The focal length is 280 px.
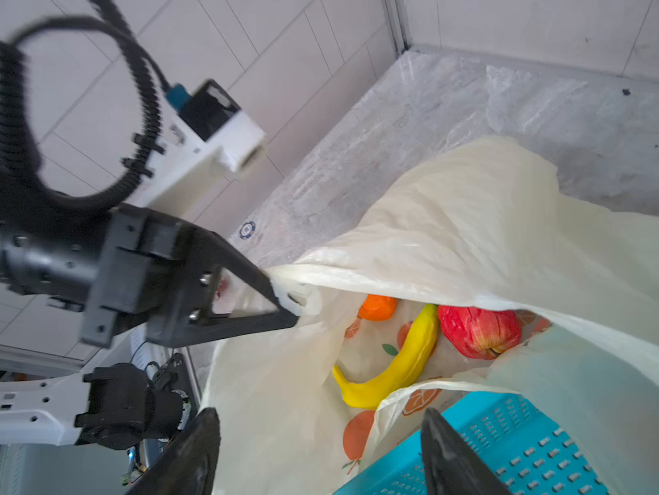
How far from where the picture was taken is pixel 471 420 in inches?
7.78

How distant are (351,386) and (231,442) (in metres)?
0.152

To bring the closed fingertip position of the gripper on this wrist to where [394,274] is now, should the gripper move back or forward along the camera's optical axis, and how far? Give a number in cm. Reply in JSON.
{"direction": "forward", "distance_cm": 5.3}

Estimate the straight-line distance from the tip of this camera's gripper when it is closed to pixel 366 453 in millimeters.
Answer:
189

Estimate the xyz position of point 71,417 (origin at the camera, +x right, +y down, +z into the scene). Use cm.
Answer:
(-29.1, 17.9, 29.4)

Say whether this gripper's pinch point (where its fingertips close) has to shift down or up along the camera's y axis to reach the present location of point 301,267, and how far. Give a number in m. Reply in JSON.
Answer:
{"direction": "up", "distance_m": 0.044}

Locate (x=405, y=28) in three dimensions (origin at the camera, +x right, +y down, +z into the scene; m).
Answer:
(0.162, -0.435, 0.621)

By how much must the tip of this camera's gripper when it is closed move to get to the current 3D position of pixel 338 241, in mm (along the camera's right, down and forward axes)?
(9, -58, 74)

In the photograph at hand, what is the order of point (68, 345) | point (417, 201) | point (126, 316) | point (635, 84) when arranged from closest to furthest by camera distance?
point (126, 316), point (417, 201), point (635, 84), point (68, 345)

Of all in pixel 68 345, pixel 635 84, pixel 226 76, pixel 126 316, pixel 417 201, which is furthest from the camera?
pixel 68 345

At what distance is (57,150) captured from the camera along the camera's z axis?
451 millimetres

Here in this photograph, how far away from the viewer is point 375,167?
506mm

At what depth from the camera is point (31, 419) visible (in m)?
0.279

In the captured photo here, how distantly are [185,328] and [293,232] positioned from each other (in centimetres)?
37.6

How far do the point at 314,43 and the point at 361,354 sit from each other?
1.846 ft

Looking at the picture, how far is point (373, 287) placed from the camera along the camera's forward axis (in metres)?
0.144

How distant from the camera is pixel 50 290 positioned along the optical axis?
149 millimetres

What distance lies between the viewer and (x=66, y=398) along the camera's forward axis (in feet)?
0.986

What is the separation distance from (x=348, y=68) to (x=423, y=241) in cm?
60.2

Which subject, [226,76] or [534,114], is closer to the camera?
[534,114]

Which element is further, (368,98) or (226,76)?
(368,98)

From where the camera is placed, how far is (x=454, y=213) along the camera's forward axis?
172 millimetres

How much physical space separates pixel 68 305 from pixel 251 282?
10.5cm

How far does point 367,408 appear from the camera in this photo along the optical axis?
0.306 m

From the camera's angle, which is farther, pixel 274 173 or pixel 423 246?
pixel 274 173

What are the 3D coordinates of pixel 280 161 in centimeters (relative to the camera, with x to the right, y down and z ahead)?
(-11.8, -18.7, 66.4)

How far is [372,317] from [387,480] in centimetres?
17.6
